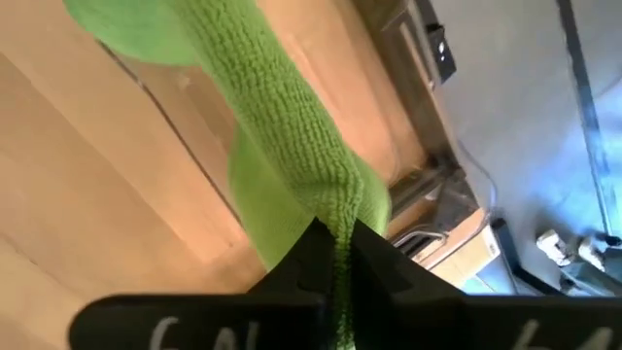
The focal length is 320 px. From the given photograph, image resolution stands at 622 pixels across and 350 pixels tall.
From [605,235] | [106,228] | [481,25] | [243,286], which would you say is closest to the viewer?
[106,228]

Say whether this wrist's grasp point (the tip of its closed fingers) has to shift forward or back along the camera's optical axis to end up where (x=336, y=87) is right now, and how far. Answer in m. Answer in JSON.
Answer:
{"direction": "forward", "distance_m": 0.170}

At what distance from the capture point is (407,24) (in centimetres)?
26.5

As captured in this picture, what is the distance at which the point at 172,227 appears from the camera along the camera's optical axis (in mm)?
271

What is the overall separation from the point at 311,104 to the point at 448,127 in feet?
0.828

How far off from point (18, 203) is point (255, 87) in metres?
0.250

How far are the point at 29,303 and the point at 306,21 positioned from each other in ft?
1.056

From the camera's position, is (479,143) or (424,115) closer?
(424,115)

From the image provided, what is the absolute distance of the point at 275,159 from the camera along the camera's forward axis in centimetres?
10.2

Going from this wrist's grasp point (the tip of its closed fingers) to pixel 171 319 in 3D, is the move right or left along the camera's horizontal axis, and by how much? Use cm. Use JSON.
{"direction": "left", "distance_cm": 2.6}

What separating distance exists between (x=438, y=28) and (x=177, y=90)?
609 mm

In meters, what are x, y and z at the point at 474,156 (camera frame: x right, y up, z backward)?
(0.695, 0.084, -1.358)

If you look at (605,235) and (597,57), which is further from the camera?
(605,235)

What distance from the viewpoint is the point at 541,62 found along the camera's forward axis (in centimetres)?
133.8

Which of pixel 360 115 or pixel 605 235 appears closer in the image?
pixel 360 115

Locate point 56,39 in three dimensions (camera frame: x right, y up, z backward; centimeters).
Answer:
(-17.8, 9.4, -21.6)

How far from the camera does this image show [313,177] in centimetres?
9.8

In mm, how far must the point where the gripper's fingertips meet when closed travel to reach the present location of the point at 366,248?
33

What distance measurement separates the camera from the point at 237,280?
11.85 inches

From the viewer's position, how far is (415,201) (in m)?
0.325

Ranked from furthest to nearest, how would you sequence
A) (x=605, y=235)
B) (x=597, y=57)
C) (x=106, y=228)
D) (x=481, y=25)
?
(x=605, y=235)
(x=597, y=57)
(x=481, y=25)
(x=106, y=228)

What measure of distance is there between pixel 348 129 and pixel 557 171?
5.587 ft

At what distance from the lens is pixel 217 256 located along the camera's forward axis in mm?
289

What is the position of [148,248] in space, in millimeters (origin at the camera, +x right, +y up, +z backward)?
(-142, -63, -270)

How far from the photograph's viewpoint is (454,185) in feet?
1.087

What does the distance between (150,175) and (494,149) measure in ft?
4.802

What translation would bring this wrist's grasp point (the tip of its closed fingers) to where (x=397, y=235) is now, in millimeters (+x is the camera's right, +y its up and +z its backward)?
(77, -44, -221)
